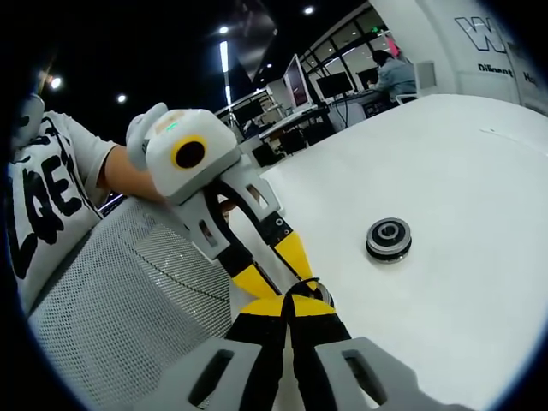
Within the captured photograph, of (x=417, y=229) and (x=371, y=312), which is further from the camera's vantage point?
(x=417, y=229)

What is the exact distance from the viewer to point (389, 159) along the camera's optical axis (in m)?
0.277

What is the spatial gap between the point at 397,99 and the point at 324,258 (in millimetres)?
1988

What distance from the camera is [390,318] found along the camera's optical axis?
0.097m

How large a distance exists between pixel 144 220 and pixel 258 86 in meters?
5.544

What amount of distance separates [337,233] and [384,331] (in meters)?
0.125

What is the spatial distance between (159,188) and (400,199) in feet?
0.820

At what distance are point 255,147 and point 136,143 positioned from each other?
3.762 meters

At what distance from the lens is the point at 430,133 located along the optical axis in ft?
0.915

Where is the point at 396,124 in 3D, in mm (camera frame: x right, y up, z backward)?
(328, 247, -406)

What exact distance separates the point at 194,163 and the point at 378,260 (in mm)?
174

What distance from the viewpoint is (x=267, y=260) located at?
0.725 ft

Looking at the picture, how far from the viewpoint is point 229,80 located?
3254mm

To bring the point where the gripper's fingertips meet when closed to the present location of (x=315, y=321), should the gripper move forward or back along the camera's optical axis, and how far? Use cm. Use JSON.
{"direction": "back", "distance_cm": 5.4}

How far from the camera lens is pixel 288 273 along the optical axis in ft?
0.613

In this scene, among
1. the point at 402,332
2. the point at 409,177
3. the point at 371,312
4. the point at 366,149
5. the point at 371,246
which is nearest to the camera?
the point at 402,332

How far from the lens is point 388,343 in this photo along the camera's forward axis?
8.2 centimetres

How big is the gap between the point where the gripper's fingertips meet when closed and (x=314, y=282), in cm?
2.2

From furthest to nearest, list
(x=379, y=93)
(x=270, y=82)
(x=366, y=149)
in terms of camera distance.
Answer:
(x=270, y=82) > (x=379, y=93) > (x=366, y=149)

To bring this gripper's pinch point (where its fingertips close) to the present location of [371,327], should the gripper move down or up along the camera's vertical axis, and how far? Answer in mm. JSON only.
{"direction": "down", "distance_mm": 23}

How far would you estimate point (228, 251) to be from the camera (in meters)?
0.134

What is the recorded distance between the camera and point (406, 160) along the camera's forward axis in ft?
0.812

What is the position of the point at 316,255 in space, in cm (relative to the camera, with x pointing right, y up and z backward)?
(3.6, -4.9, -19.0)

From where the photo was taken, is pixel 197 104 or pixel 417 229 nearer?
pixel 417 229

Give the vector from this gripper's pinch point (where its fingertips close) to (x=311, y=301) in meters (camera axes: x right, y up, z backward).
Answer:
(0.012, 0.010, 0.032)

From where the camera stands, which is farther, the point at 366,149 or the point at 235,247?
the point at 366,149

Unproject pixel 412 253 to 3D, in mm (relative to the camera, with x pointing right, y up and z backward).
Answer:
(115, -38, -129)
